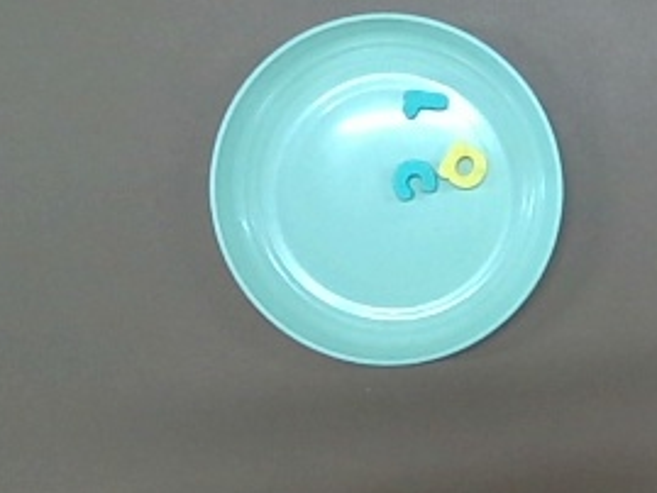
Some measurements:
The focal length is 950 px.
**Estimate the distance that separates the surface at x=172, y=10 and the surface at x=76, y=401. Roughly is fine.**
I'd say 24 cm.

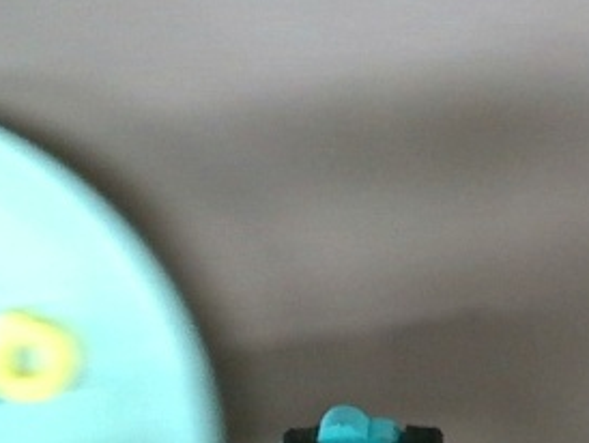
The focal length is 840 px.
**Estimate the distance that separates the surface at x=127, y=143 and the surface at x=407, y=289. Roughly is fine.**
I'd say 9 cm.

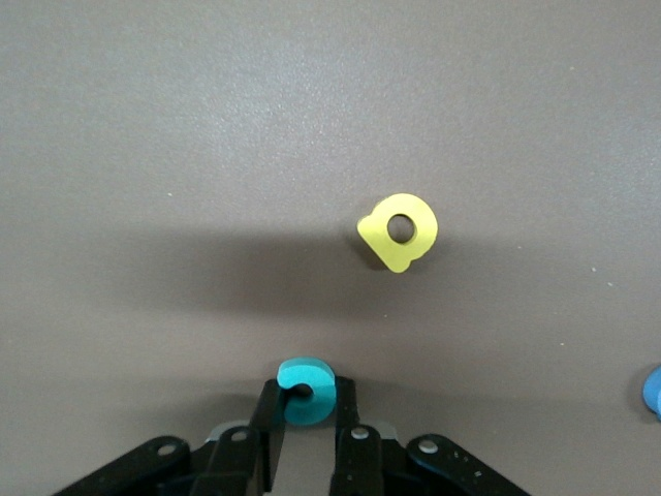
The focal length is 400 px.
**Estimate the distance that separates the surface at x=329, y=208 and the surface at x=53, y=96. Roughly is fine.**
I'd say 10 cm.

